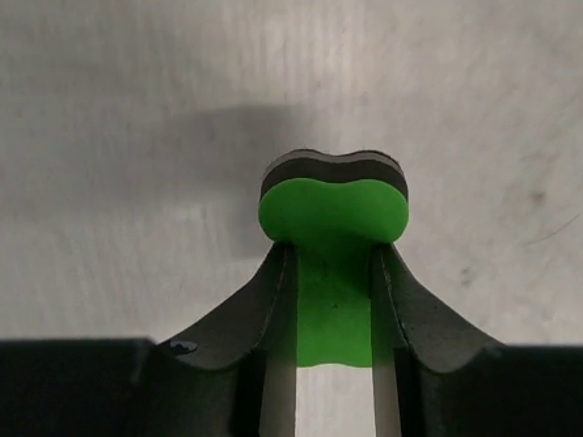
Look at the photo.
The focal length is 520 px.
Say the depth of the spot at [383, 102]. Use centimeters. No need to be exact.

19cm

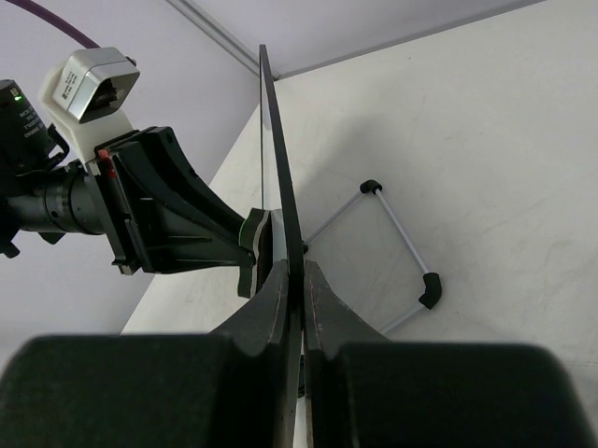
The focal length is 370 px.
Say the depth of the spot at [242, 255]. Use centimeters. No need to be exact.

27cm

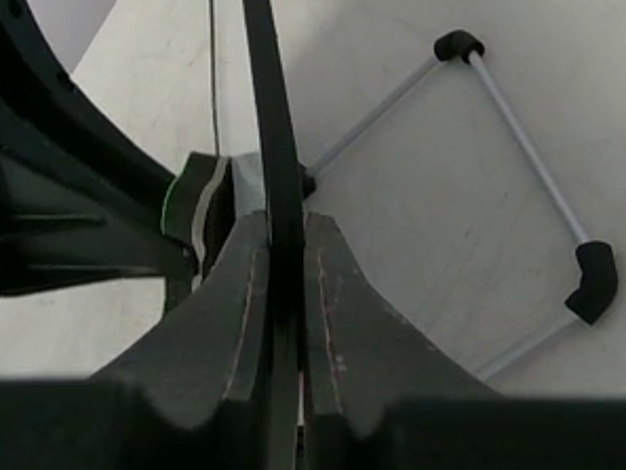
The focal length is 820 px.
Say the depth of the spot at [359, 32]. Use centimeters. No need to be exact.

43cm

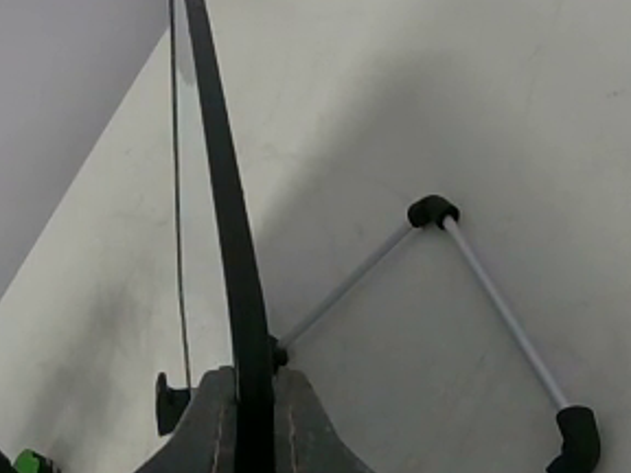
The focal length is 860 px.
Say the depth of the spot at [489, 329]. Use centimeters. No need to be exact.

32cm

